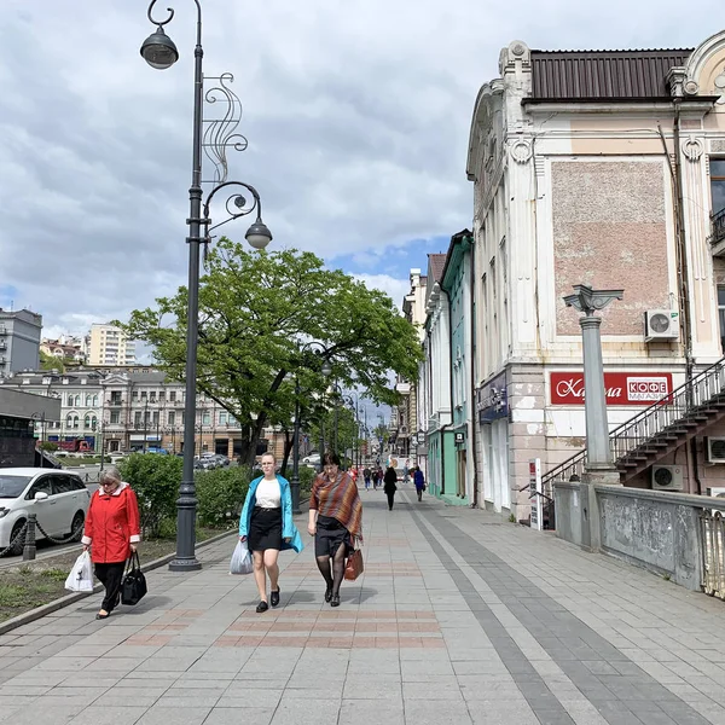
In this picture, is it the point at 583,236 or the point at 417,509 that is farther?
the point at 417,509

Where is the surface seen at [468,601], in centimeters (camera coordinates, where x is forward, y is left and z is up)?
(852, -122, -276)

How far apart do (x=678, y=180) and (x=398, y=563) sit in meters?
15.0

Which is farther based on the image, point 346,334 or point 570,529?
point 346,334

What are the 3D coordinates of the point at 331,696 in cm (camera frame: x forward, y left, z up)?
(500, 21, -226)

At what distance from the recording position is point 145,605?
27.2 ft

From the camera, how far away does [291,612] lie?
7984mm

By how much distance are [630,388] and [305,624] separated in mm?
15360

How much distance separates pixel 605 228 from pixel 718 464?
7.10 meters

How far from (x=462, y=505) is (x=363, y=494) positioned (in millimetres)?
15691

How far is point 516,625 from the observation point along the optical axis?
7.22m

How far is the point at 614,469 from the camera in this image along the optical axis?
13.6 m

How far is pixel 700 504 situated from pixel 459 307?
2670 cm

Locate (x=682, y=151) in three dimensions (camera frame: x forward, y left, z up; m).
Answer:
(21.22, -9.20, 6.07)

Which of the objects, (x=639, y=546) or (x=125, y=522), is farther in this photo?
(x=639, y=546)

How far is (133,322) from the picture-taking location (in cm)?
2498

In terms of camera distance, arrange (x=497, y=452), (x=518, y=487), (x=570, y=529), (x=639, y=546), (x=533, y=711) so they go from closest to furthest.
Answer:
(x=533, y=711) → (x=639, y=546) → (x=570, y=529) → (x=518, y=487) → (x=497, y=452)

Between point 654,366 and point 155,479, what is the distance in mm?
13819

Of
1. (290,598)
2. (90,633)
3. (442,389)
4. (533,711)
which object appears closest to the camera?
(533,711)

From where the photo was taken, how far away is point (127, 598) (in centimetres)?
761

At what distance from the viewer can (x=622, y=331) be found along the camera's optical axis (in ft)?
67.6

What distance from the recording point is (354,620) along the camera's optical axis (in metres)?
7.52

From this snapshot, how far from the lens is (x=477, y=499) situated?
28766 millimetres
